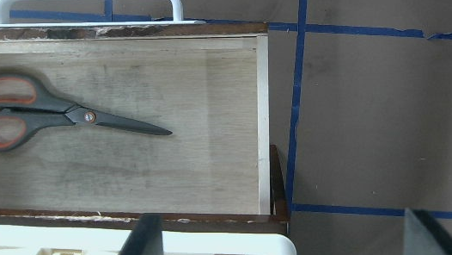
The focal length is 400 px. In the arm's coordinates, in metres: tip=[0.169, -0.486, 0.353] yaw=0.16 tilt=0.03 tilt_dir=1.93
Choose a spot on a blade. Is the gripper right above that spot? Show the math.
Blade: pixel (82, 115)
Spot straight below the gripper: (267, 121)
Error right in the image ~ -0.180 m
Error up in the image ~ 0.004 m
Image right, in the arm's axes = (cos(yaw), sin(yaw)) = (cos(0.16), sin(0.16)) = (0.987, 0.159)
Image up, in the arm's axes = (-sin(yaw), cos(yaw)) = (-0.159, 0.987)
Move = error right * image right + error up * image up = -0.180 * (0.987, 0.159) + 0.004 * (-0.159, 0.987) = (-0.178, -0.025) m
Goal = tip + move = (0.169, -0.486) + (-0.178, -0.025) = (-0.009, -0.511) m
Distance to move = sqrt((-0.178)**2 + (-0.025)**2) = 0.180 m
Lined up (within 0.02 m)? 0.180 >= 0.02, so no
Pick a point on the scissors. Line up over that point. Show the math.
Scissors: pixel (28, 109)
Spot straight below the gripper: (267, 121)
Error right in the image ~ -0.233 m
Error up in the image ~ 0.010 m
Image right, in the arm's axes = (cos(yaw), sin(yaw)) = (cos(0.16), sin(0.16)) = (0.987, 0.159)
Image up, in the arm's axes = (-sin(yaw), cos(yaw)) = (-0.159, 0.987)
Move = error right * image right + error up * image up = -0.233 * (0.987, 0.159) + 0.010 * (-0.159, 0.987) = (-0.232, -0.027) m
Goal = tip + move = (0.169, -0.486) + (-0.232, -0.027) = (-0.063, -0.513) m
Distance to move = sqrt((-0.232)**2 + (-0.027)**2) = 0.234 m
Lined up before the move (within 0.02 m)? 0.234 >= 0.02, so no
